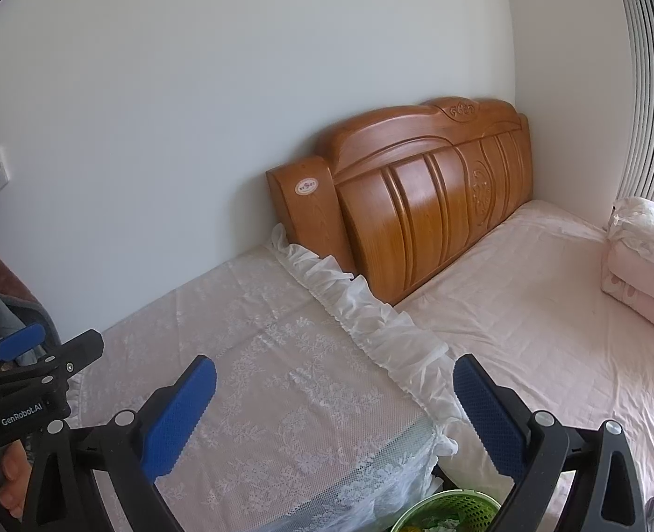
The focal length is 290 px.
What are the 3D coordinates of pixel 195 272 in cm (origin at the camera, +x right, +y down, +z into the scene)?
(-33.4, 1.5, 68.0)

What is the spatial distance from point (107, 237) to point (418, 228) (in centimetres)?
83.8

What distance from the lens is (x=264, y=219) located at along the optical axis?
2.402 ft

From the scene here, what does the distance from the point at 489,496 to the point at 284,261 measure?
0.74 meters

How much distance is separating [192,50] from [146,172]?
296mm

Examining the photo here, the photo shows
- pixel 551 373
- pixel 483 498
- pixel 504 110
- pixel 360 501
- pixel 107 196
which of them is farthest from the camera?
pixel 504 110

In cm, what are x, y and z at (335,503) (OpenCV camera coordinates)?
(0.9, 29.0, 26.4)

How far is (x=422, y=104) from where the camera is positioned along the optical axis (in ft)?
2.69

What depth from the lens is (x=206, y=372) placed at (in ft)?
0.35

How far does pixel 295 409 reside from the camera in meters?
0.37

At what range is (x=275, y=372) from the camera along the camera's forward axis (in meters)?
0.43

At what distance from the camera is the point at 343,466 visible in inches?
11.48

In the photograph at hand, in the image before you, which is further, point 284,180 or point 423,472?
point 284,180

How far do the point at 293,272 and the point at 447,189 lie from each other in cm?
59.4

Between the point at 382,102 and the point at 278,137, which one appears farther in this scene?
the point at 382,102

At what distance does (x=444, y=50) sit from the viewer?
802mm

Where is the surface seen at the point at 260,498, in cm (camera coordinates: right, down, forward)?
(-8.5, 28.6, 26.4)

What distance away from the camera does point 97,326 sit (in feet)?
1.84

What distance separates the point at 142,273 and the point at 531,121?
188.7 centimetres

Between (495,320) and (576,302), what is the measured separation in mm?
377

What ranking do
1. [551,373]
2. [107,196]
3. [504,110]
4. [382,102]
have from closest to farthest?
1. [107,196]
2. [551,373]
3. [382,102]
4. [504,110]

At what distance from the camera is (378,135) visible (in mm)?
713

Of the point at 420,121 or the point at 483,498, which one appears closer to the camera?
the point at 483,498
